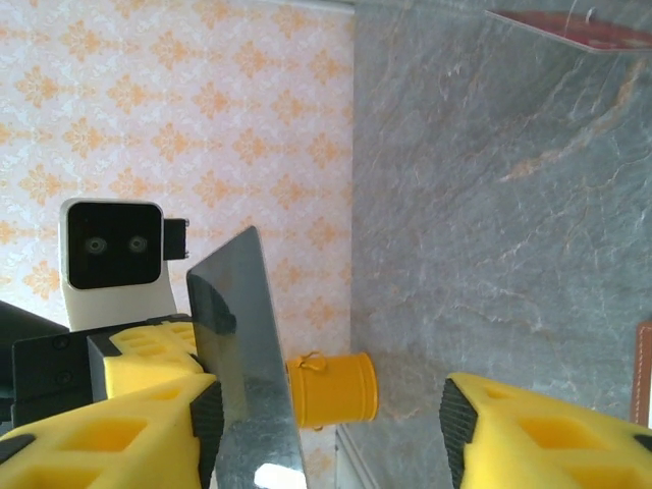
<question>The red card is on the left or the right of the end effector?</question>
<answer>Right.</answer>
<question>Distance of the red card from the lens?</question>
<answer>Approximately 216 mm.</answer>
<question>vertical offset of the red card from the tool axis in the gripper's own frame?</question>
<answer>Up: 84 mm.</answer>
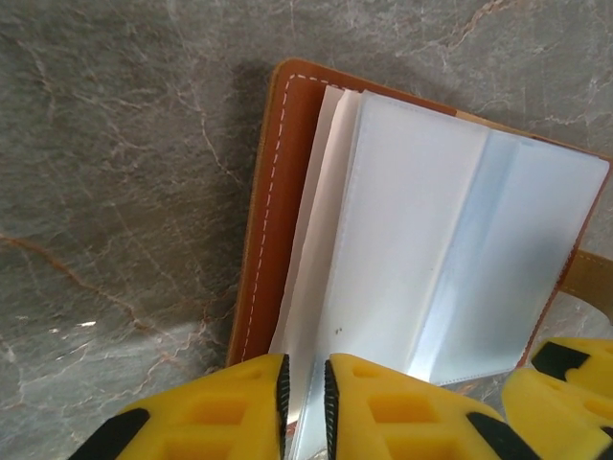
<question>Distance of the brown cover located at (283, 192) from the lens?</question>
<answer>Approximately 90 mm.</answer>
<question>vertical offset of the brown cover located at (283, 192) from the tool axis in the gripper's own frame?</question>
<answer>Up: 41 mm.</answer>
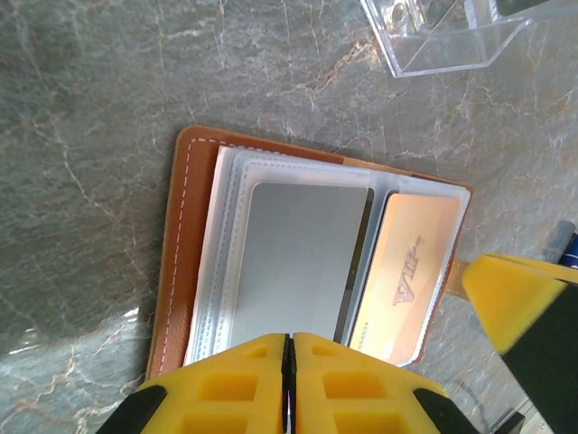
<question>Distance of the silver-grey rectangular card located at (302, 258) from the lens?</question>
<answer>Approximately 118 mm.</answer>
<question>vertical offset of the silver-grey rectangular card located at (302, 258) from the tool axis in the gripper's own frame?</question>
<answer>Up: 8 mm.</answer>
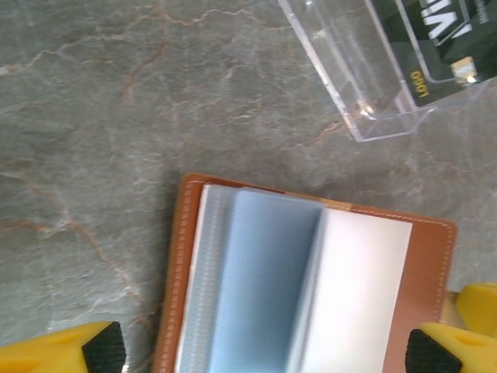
<question>Distance of the black card located at (462, 32) from the lens?</question>
<answer>Approximately 165 mm.</answer>
<question>vertical offset of the black card located at (462, 32) from the tool axis in the gripper's own frame?</question>
<answer>Up: 75 mm.</answer>
